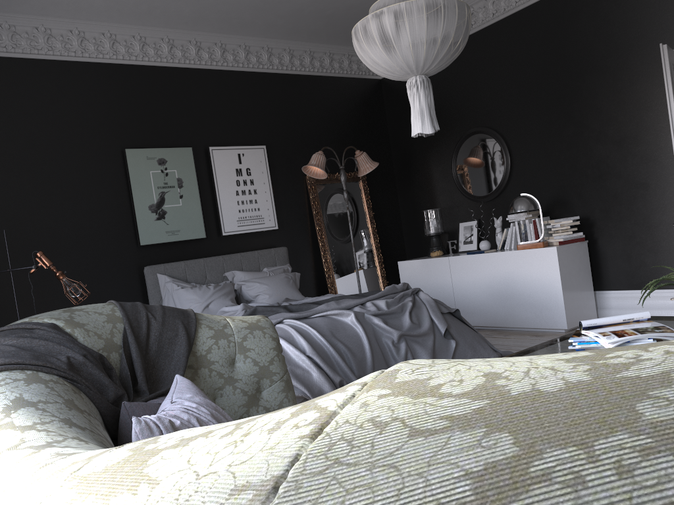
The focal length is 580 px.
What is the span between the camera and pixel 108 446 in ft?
4.24

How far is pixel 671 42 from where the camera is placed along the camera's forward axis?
17.5 feet

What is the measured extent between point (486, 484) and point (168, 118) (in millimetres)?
6902

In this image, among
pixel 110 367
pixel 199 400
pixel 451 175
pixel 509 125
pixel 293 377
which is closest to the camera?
pixel 199 400

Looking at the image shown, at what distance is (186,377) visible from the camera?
237cm

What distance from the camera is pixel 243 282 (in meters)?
6.46

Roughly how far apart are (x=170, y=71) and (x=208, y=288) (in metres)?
2.59

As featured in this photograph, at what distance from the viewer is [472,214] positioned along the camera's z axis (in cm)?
749

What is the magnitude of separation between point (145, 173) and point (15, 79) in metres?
1.49

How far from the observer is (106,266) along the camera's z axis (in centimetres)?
614

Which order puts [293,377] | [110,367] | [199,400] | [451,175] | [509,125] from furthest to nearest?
[451,175] → [509,125] → [293,377] → [110,367] → [199,400]

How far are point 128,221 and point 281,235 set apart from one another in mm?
1893

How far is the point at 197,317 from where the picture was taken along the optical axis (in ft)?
8.36

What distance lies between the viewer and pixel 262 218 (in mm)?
7190

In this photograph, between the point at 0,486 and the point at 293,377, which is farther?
the point at 293,377

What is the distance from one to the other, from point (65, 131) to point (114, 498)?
6368mm

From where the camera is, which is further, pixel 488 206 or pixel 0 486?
pixel 488 206

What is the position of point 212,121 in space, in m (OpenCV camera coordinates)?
(-1.48, -1.70, 6.94)

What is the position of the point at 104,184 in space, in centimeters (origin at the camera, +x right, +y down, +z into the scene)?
(-246, -85, 618)

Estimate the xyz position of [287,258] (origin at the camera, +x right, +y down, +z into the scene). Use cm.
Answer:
(-61, -7, 725)

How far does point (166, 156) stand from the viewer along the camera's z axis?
6540 mm

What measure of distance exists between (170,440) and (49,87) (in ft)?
21.1
